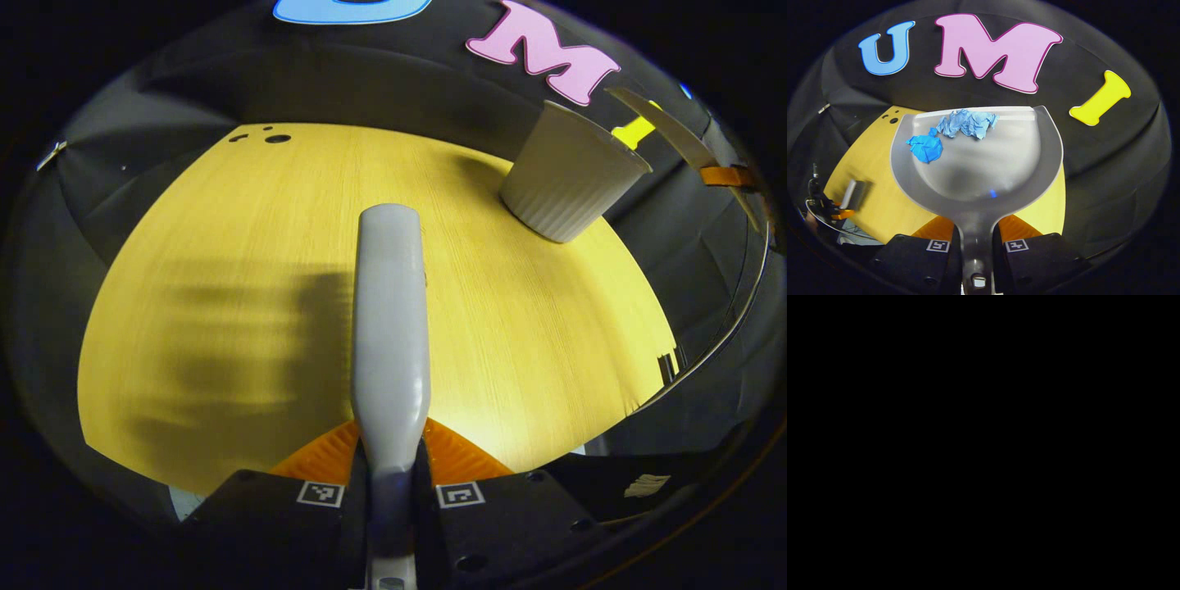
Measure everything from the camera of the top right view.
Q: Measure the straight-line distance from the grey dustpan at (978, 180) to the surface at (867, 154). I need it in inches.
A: Best guess: 24.9 inches.
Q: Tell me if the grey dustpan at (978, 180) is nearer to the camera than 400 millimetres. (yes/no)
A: Yes
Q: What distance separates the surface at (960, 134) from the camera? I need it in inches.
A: Roughly 7.4 inches from the viewpoint.
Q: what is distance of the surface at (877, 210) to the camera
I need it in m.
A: Approximately 0.315 metres.
